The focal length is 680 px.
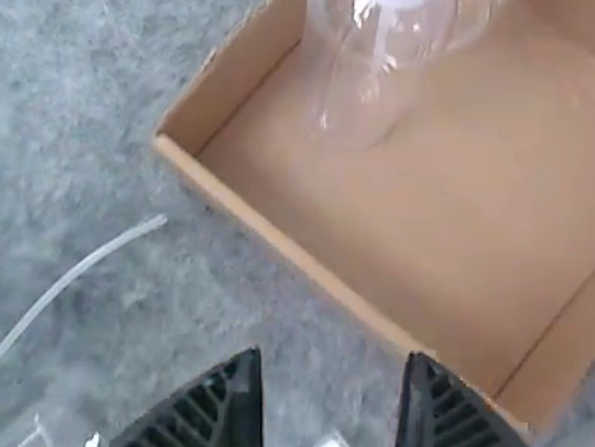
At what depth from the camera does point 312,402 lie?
0.26 m

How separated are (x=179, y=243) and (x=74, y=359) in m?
0.06

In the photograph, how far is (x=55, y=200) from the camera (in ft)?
0.91

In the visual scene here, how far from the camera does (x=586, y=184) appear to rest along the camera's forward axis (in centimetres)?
28.7

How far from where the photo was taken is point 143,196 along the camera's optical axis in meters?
0.28

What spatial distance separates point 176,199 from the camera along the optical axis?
280mm

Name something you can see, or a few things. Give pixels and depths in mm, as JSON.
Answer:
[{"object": "cardboard box", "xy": [283, 243], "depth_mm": 230}]

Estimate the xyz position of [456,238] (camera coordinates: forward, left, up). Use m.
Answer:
(0.280, -0.066, -0.006)

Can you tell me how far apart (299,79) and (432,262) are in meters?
0.10

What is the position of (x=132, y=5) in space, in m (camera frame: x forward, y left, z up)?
(0.302, 0.070, 0.092)

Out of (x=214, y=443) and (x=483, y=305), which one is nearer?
(x=214, y=443)

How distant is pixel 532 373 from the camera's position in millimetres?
261

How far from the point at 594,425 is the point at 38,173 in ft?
0.80

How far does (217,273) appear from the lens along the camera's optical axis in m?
0.27

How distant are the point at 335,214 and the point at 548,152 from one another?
0.316ft

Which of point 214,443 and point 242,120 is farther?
point 242,120

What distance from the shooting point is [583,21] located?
29.3cm
